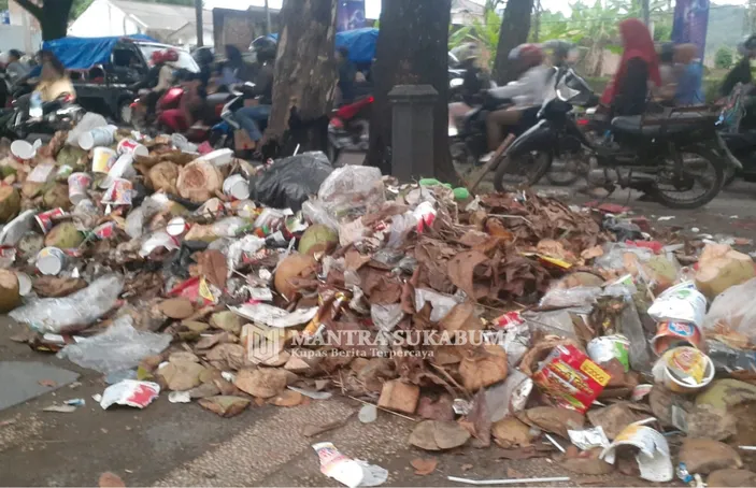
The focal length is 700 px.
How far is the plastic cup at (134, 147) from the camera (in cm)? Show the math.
Opposite edges: (116, 146), (148, 151)
Physical size ≈ 25.7 cm
Size in the image = √((148 - 116)² + (151 - 146)²) = 32 px
Distance = focal length × physical size / size in the image = 700 × 25.7 / 32 = 562.2 cm
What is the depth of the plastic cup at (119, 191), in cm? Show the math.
Opposite edges: (102, 197), (133, 197)
Physical size ≈ 22.2 cm
Size in the image = 133 - 102 = 31 px
Distance = focal length × physical size / size in the image = 700 × 22.2 / 31 = 501.3 cm
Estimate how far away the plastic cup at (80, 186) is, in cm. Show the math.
Opposite edges: (76, 172), (76, 204)
Physical size ≈ 25.1 cm
Size in the image = 204 - 172 = 32 px
Distance = focal length × physical size / size in the image = 700 × 25.1 / 32 = 549.1 cm
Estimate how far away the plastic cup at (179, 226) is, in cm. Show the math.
Opposite edges: (169, 234), (185, 219)
Physical size ≈ 15.0 cm
Size in the image = √((185 - 169)² + (234 - 219)²) = 22 px
Distance = focal length × physical size / size in the image = 700 × 15.0 / 22 = 477.3 cm
